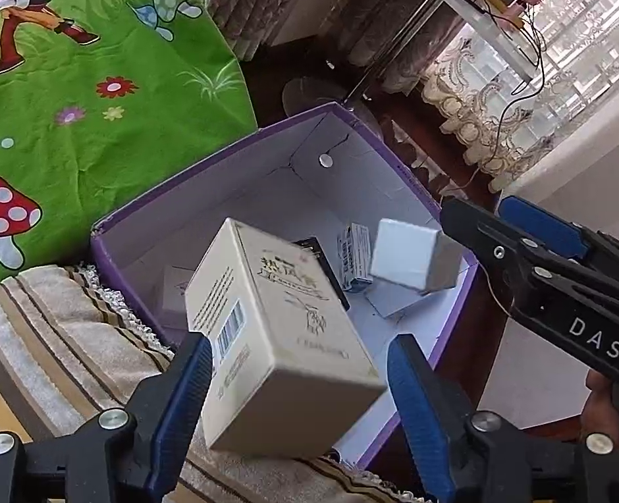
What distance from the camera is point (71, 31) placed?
297 millimetres

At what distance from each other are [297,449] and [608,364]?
12.1 centimetres

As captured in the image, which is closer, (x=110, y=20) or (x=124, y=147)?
(x=124, y=147)

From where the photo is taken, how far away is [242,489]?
5.09 inches

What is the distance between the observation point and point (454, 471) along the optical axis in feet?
0.23

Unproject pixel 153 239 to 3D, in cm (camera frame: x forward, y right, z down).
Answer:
(33.0, -13.4, -0.9)

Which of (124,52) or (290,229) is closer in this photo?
(124,52)

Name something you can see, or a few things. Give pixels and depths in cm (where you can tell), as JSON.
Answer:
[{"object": "striped cushion", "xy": [8, 372], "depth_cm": 12.8}, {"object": "purple box", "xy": [239, 149], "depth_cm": 33.5}, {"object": "cube", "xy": [410, 264]}, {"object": "tall beige carton", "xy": [285, 340]}]

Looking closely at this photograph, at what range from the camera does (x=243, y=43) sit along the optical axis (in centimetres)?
111.6

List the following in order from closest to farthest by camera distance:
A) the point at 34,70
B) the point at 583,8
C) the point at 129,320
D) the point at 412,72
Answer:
1. the point at 129,320
2. the point at 34,70
3. the point at 583,8
4. the point at 412,72

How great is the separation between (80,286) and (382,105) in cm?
174.8

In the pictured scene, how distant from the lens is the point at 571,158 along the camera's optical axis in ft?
4.05

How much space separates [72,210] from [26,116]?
0.315 ft

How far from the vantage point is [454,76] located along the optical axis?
1.52 metres

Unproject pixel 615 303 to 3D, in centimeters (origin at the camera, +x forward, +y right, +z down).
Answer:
(10.8, 10.3, 1.8)

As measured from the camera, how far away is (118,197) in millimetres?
258

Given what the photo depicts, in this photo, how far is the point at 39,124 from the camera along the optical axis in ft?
0.81

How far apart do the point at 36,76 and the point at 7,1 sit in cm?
13.8
